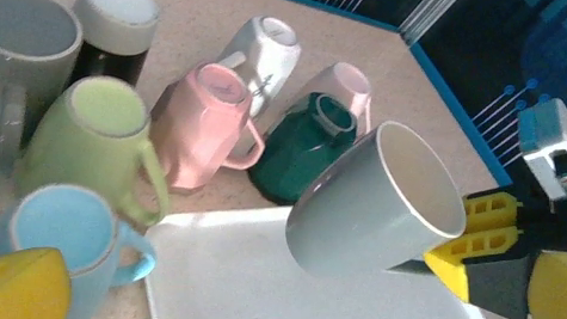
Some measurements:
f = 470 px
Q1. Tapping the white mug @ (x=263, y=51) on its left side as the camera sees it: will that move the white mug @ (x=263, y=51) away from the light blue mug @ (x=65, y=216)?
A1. yes

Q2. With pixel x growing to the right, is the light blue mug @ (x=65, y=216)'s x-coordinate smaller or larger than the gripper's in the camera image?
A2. smaller

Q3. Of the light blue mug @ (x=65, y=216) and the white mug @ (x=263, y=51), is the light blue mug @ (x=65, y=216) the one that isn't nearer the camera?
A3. no

